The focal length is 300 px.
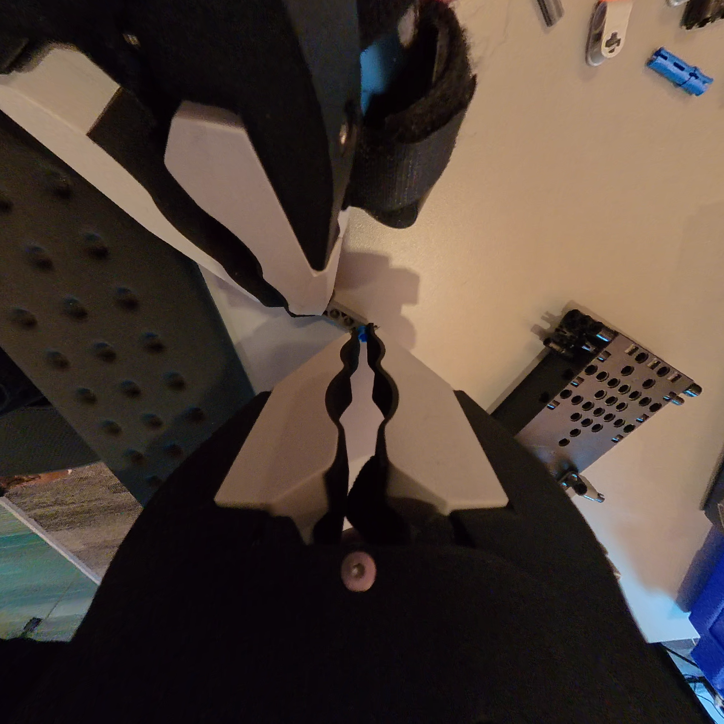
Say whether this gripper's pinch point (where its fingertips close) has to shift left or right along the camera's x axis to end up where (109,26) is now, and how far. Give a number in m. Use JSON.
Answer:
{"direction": "left", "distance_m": 0.032}

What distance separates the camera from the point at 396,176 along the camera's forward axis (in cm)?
6.3

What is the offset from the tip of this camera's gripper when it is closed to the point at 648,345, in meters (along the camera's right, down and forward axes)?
(0.158, 0.006, 0.015)

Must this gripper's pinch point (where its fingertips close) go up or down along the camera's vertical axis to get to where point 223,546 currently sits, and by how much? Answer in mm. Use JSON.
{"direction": "down", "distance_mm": 49}

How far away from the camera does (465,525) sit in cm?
6.0

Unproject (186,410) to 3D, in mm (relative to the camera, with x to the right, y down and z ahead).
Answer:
(-93, 26, 161)

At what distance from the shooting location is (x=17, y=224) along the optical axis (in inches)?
4.53

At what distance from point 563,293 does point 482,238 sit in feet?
0.174

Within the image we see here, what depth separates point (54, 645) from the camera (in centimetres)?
18.8

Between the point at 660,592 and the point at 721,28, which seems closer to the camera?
the point at 721,28

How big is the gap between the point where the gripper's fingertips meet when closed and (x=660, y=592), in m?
0.416

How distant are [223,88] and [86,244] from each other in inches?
4.71

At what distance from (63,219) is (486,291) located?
0.591 ft

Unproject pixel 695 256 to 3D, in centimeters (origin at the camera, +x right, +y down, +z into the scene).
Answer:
(15.9, -5.0, 14.5)

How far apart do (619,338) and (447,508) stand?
0.434 feet

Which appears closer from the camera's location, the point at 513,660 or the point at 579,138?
the point at 513,660

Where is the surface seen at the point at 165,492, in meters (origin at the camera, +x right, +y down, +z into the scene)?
(-0.042, 0.028, 0.065)

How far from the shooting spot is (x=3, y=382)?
0.164 meters

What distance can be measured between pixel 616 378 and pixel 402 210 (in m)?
0.140

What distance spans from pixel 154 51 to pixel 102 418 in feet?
0.588

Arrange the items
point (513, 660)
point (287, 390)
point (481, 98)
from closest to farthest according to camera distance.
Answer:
1. point (513, 660)
2. point (287, 390)
3. point (481, 98)

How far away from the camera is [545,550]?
0.056 metres

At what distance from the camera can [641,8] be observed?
104mm

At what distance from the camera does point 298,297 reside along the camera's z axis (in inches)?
4.17

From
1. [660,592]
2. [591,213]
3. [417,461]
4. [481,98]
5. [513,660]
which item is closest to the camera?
[513,660]

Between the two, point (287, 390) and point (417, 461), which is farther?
point (287, 390)

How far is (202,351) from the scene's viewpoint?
0.487 feet
